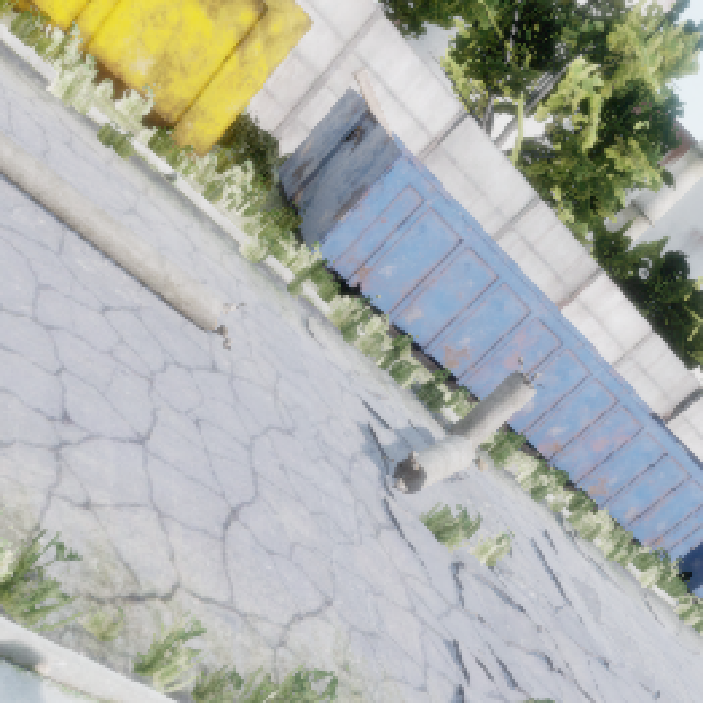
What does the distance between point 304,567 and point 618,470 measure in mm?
13257

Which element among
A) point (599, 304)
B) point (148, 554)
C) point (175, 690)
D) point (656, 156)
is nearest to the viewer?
point (175, 690)

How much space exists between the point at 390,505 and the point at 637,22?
2064cm

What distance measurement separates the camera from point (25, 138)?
8928 mm

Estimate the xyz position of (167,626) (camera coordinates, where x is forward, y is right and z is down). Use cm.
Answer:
(457, -103, 155)

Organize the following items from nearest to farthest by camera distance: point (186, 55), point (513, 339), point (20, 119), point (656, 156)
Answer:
point (20, 119) → point (186, 55) → point (513, 339) → point (656, 156)

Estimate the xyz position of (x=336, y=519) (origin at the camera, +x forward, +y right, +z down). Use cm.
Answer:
(757, -13, 154)

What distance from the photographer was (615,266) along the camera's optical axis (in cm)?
3104

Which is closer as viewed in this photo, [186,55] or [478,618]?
[478,618]

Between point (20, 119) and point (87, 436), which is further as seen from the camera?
point (20, 119)

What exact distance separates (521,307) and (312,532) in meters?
9.79

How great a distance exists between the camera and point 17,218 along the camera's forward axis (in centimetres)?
730

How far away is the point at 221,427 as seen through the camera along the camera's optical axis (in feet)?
23.6

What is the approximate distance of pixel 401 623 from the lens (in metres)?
6.91

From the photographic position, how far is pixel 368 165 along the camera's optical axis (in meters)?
14.9

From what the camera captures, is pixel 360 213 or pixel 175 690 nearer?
pixel 175 690

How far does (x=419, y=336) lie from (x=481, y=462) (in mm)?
3151

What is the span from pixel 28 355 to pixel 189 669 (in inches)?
97.0

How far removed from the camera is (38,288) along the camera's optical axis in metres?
6.62

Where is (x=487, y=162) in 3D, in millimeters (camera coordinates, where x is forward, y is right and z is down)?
(21927, 3243, -4274)

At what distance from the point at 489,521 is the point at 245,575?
6331 millimetres

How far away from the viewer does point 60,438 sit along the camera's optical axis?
525 cm

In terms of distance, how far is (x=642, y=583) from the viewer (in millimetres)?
16996
